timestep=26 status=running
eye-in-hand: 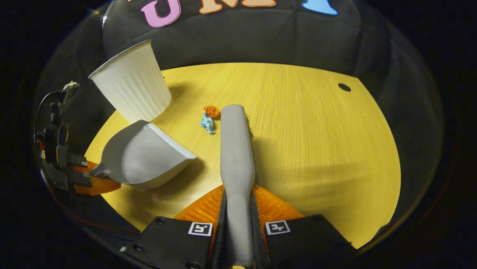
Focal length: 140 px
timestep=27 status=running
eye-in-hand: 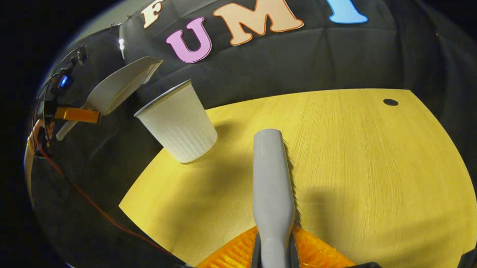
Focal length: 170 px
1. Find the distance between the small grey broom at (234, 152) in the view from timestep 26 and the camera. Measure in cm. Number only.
12.7
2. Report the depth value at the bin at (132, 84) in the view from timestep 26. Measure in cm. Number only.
24.4
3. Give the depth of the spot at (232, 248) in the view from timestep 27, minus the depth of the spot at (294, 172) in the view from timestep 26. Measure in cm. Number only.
-12.5
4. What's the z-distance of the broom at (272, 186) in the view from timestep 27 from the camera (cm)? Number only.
12.2
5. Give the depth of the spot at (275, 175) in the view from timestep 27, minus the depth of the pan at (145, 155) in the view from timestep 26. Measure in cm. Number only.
-13.3
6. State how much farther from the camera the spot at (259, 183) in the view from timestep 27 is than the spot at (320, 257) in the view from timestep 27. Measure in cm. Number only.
6.1
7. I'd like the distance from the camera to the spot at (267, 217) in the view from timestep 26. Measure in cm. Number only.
8.3
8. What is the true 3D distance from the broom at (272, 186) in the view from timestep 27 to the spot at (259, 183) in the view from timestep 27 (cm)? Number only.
1.2
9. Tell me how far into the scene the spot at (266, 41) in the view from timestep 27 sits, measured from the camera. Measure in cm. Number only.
51.4
